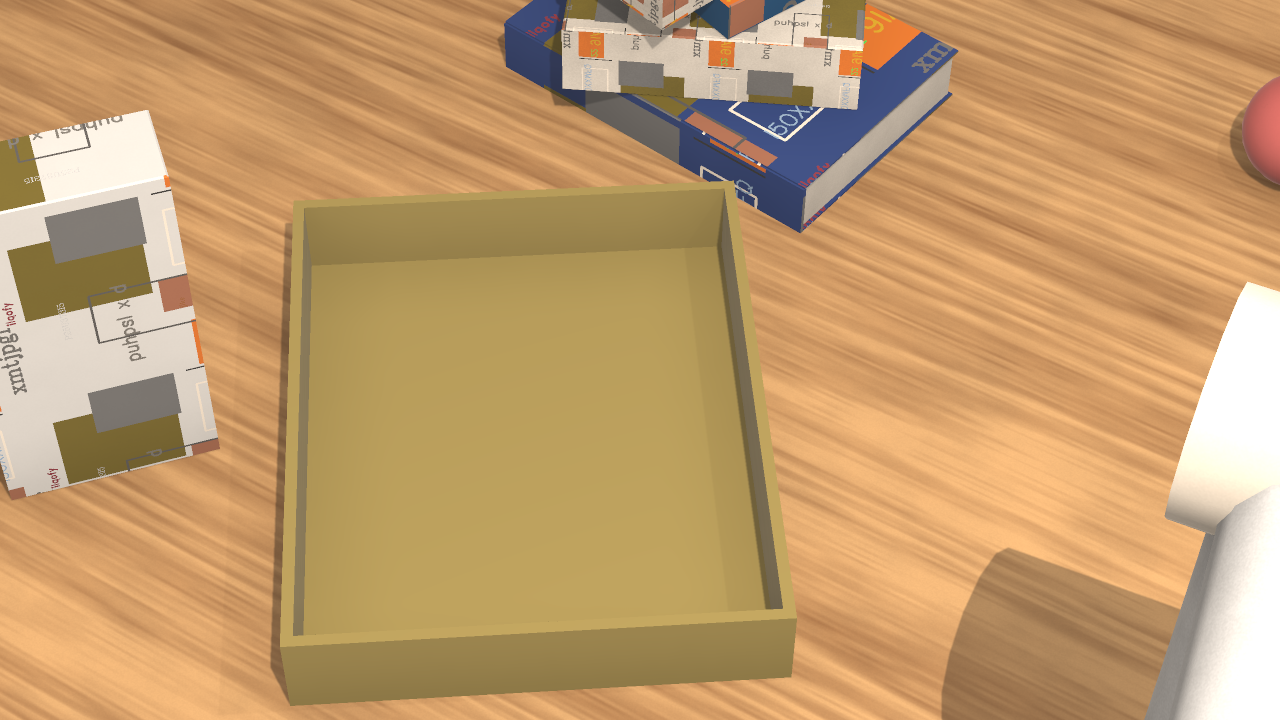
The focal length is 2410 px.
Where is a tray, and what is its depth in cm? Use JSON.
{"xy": [527, 448], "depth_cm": 106.4}
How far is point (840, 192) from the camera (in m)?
1.177
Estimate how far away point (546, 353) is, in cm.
110.2
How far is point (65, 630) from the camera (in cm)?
100.1
